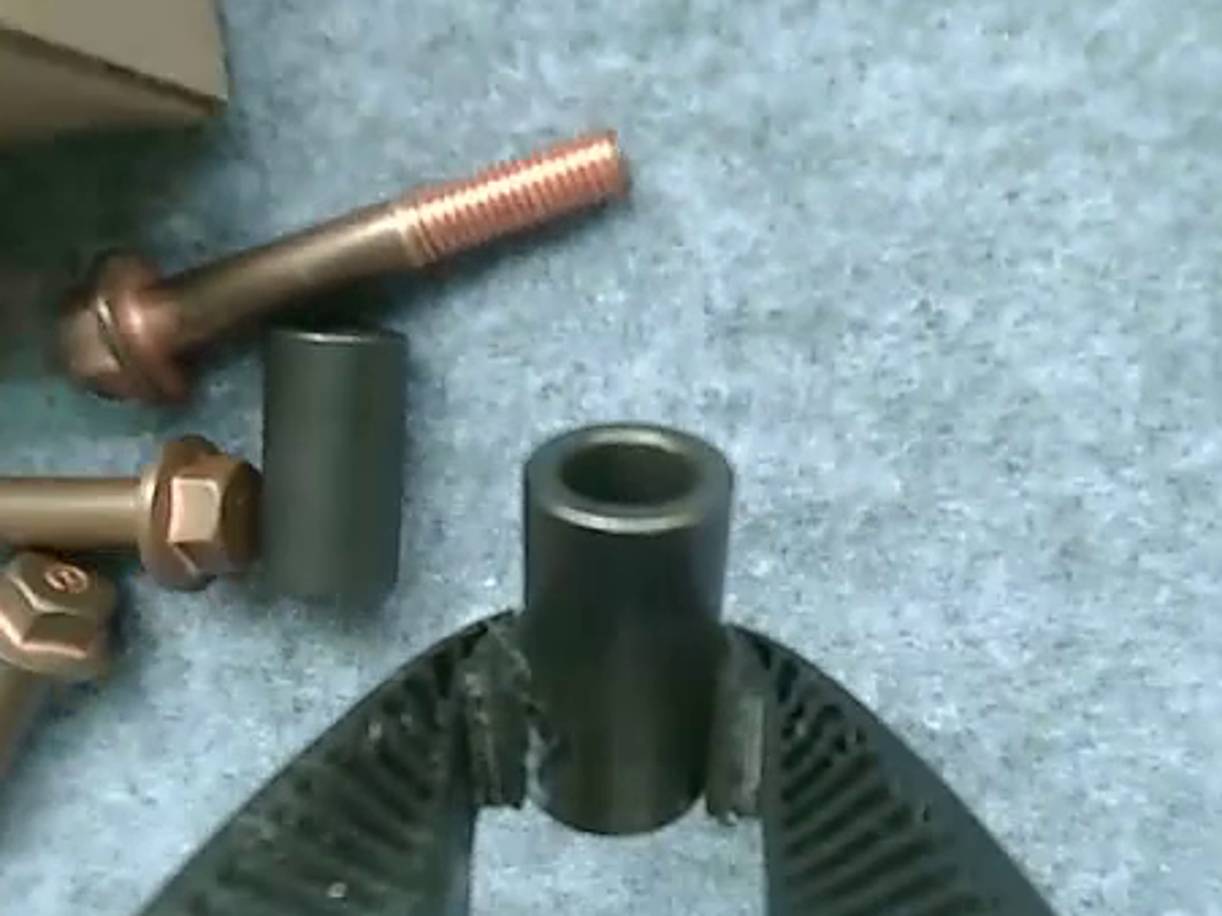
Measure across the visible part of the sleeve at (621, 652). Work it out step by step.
Physical span ≈ 4.0 cm
Endpoints: (615, 834), (630, 425)
Apparent span = √((630 − 615)² + (834 − 425)²) = 409 px
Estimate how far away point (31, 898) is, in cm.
17.9
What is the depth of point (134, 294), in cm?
15.3
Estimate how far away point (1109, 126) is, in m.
0.15
